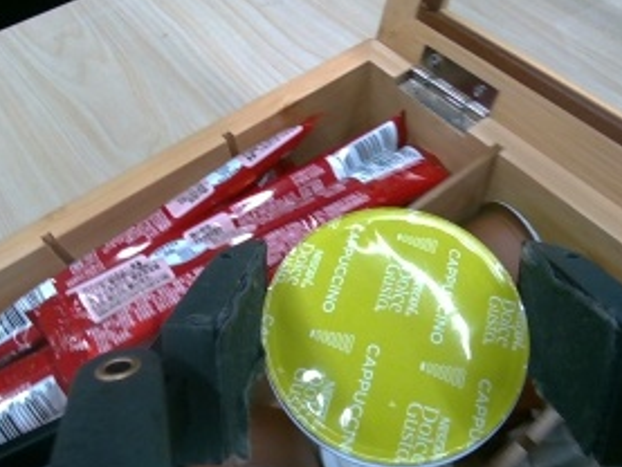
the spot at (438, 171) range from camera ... 0.19 meters
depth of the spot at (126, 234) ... 0.17 meters
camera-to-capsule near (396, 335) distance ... 0.08 meters
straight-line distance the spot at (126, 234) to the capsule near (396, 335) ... 0.12 meters
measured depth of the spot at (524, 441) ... 0.12 meters
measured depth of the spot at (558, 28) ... 0.32 meters
